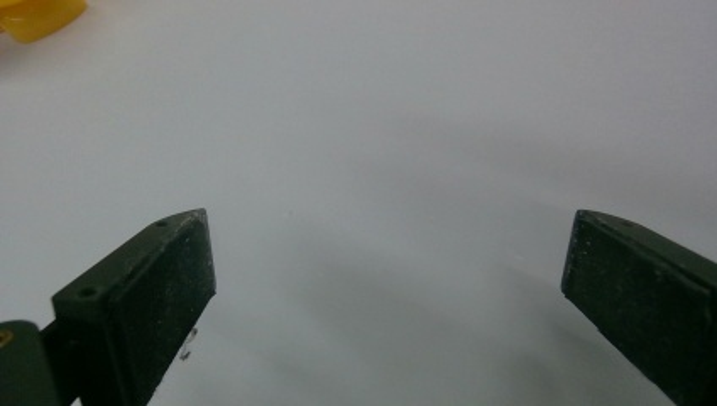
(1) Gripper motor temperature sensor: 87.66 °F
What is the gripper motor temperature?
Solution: The gripper motor temperature is 87.66 °F.
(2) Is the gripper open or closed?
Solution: The gripper is open, with its two fingers apart.
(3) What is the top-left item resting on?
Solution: A pale, smooth surface
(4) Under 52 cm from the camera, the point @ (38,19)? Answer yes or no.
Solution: yes
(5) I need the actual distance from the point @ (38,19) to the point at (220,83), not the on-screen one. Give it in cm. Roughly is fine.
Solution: 15 cm
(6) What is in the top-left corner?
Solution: It is a yellow, rounded object that is only partly in view.
